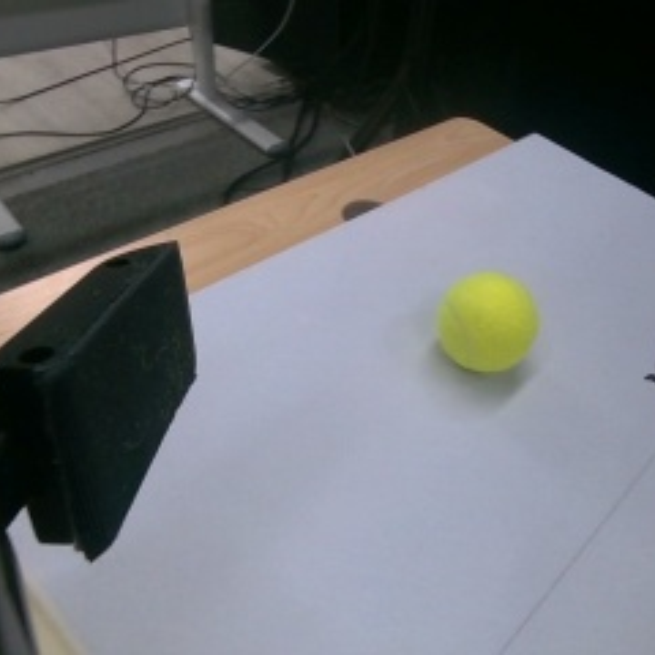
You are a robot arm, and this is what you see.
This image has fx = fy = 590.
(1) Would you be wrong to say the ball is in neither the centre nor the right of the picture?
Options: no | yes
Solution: yes
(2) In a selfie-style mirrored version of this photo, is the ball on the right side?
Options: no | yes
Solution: no
